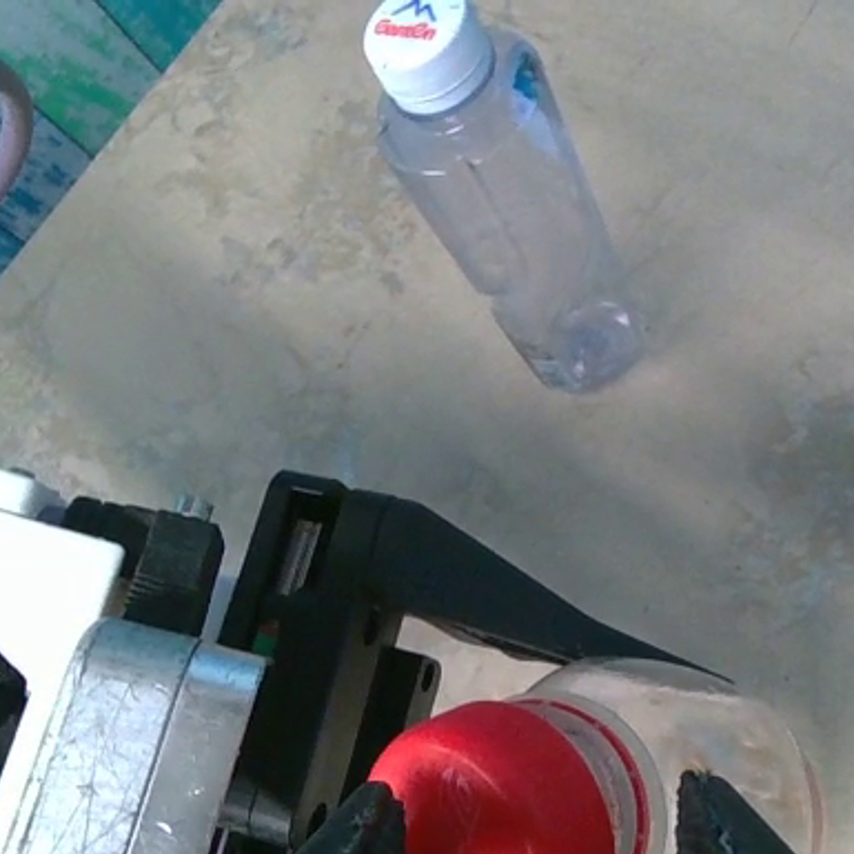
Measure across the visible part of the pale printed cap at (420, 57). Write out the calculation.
Physical span: about 3.4 cm
Edges: (367, 57), (489, 57)
Span in the image = 489 - 367 = 122 px
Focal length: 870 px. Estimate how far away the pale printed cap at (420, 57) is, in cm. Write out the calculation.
Distance from the camera = focal length * physical span / span in the image = 870 * 3.4 / 122 = 24.2 cm
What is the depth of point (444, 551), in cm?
17.9
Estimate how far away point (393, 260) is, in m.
0.455
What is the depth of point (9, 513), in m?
0.119
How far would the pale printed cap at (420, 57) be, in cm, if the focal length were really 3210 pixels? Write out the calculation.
Distance from the camera = focal length * physical span / span in the image = 3210 * 3.4 / 122 = 89.5 cm
